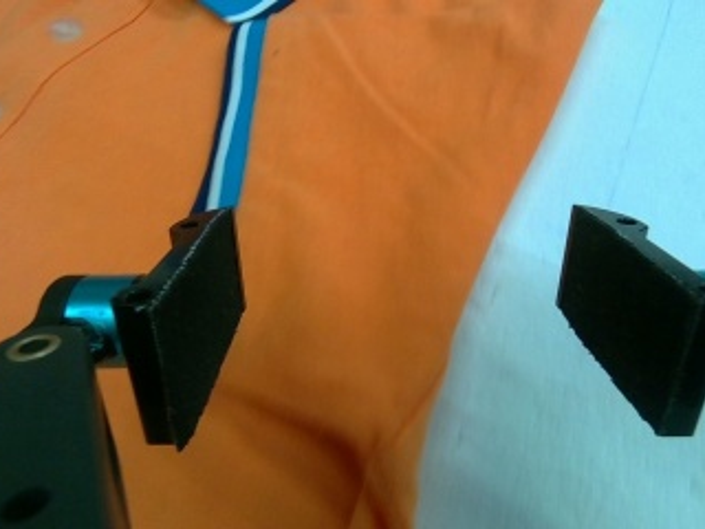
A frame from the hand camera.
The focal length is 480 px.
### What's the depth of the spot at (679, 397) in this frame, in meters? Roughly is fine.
Depth: 0.08 meters.

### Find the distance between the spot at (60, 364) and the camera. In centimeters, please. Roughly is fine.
It's roughly 6 centimeters from the lens.

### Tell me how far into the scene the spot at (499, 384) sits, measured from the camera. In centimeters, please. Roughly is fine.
The spot at (499, 384) sits about 12 centimeters away.

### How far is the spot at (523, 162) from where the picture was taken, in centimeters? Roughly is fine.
About 15 centimeters from the camera.

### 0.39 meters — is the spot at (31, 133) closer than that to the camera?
Yes

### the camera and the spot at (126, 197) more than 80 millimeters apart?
Yes

